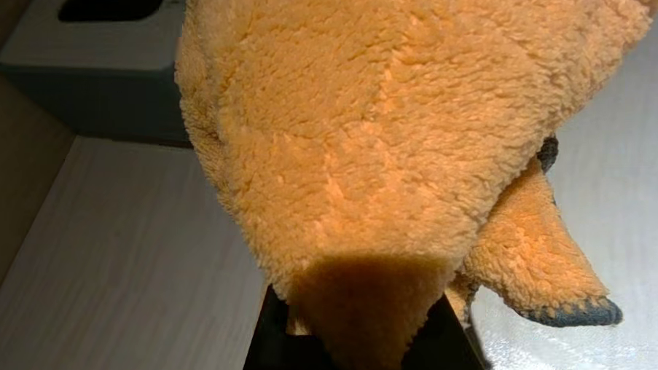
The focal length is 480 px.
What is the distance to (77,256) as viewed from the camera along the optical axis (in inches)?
13.67

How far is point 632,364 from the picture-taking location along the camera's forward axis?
0.761 ft

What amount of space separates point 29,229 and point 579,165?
405mm

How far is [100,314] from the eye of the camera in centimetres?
32.0

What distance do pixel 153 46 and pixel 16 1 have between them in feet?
0.49

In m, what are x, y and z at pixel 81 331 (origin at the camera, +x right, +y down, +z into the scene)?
(-0.174, 0.103, 0.318)

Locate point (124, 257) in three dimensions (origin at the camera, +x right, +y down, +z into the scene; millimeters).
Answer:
(-149, 53, 335)

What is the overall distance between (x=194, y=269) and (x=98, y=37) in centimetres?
16.5

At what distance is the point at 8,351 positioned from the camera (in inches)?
12.88

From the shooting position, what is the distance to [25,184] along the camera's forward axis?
36.8cm

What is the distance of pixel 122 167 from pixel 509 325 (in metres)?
0.30

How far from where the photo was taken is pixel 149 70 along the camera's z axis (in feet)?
0.92

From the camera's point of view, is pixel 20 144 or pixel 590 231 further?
pixel 20 144

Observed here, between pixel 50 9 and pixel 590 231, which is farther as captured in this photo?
pixel 50 9

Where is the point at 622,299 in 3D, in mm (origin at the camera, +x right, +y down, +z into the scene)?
(149, 59, 246)

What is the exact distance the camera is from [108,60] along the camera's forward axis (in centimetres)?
29.4

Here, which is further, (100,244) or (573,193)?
(100,244)

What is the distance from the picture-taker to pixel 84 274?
1.108 feet

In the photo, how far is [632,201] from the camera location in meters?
0.27

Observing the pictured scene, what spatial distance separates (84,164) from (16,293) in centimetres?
11.4

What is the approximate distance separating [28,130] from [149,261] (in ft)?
0.50
